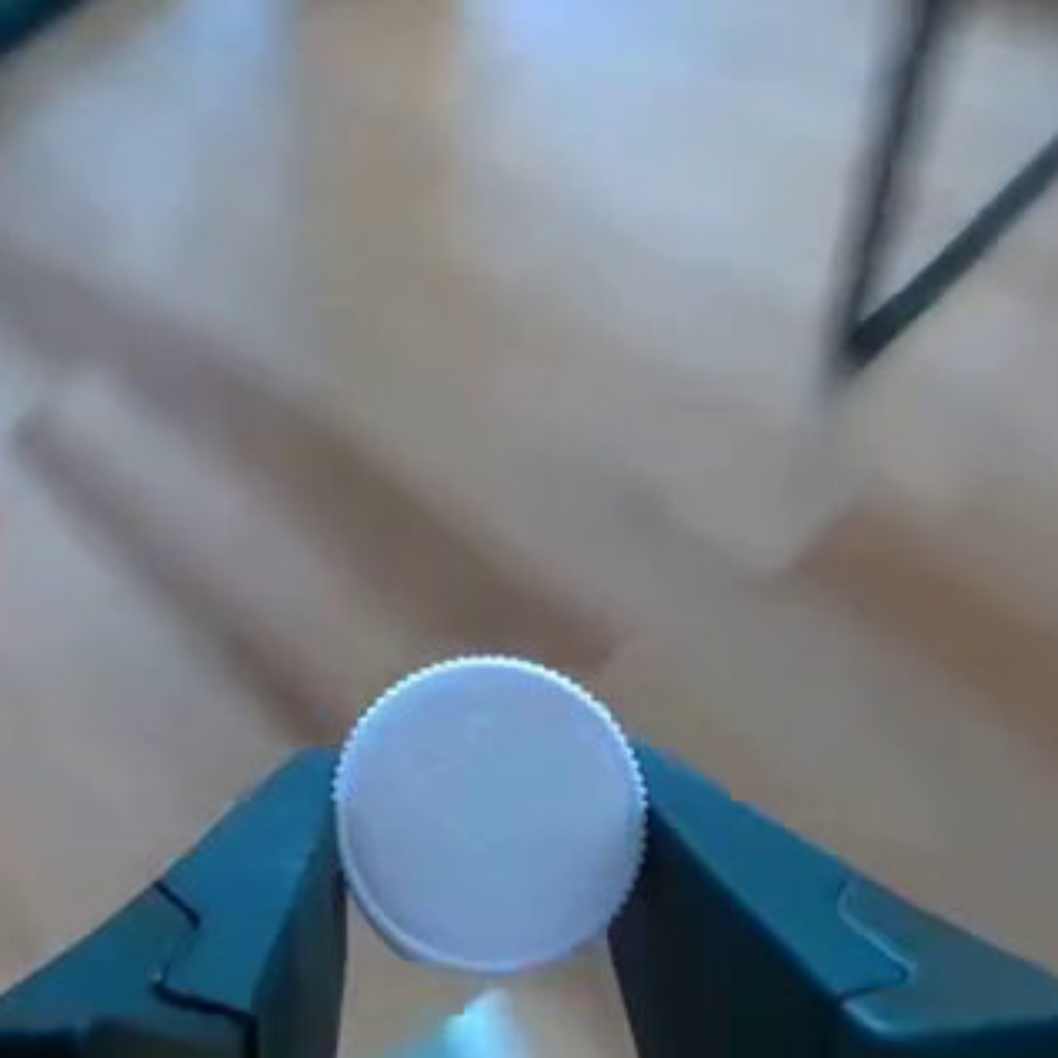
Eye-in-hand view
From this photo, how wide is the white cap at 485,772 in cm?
2.5
